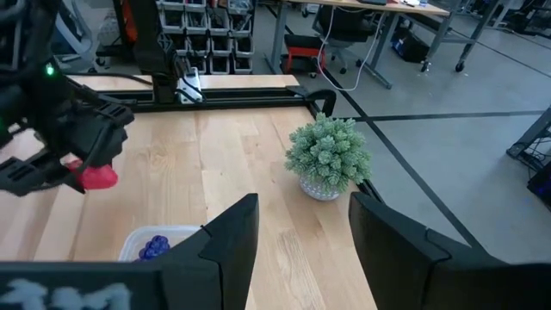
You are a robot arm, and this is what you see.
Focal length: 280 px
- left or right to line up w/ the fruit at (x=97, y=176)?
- left
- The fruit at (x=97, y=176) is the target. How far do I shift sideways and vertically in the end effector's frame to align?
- left by 254 millimetres, then down by 102 millimetres
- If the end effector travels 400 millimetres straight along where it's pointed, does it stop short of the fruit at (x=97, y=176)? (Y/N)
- N
